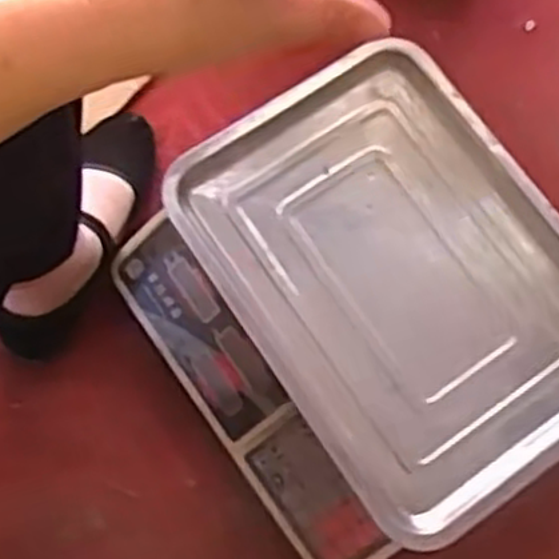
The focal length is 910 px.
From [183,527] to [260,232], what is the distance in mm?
260

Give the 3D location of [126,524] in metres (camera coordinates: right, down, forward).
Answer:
(-0.130, 0.206, 0.795)

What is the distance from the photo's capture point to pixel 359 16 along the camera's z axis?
0.371 meters

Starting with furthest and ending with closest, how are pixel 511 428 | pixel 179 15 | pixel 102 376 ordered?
pixel 102 376
pixel 511 428
pixel 179 15

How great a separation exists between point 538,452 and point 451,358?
0.091 metres

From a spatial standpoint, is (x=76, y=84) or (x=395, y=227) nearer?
(x=76, y=84)

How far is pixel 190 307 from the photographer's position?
2.531ft

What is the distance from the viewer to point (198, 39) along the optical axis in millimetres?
360

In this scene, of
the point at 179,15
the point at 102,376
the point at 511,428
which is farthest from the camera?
the point at 102,376

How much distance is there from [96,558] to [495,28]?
2.006 feet

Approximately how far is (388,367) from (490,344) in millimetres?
81

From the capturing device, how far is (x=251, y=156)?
75.0 cm

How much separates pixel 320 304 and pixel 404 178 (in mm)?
129

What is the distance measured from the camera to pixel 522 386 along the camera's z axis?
722 mm

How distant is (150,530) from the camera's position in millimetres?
794

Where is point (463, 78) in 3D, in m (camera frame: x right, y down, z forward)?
(0.181, -0.197, 0.890)

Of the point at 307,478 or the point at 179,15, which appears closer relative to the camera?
the point at 179,15

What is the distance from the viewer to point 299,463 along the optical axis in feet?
2.497

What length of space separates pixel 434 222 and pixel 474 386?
135 mm

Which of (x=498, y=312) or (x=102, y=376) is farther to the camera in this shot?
(x=102, y=376)

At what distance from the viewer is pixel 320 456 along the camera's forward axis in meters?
0.755

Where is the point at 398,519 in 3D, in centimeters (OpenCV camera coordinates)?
(8.5, 17.1, 69.0)

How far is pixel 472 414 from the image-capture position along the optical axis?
0.716 metres
